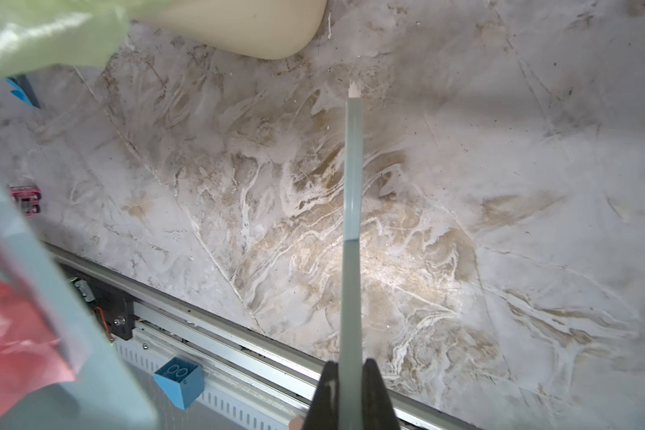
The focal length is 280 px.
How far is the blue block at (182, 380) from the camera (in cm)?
37.1
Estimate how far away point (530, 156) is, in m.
0.205
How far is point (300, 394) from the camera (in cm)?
33.2
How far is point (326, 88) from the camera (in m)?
0.247
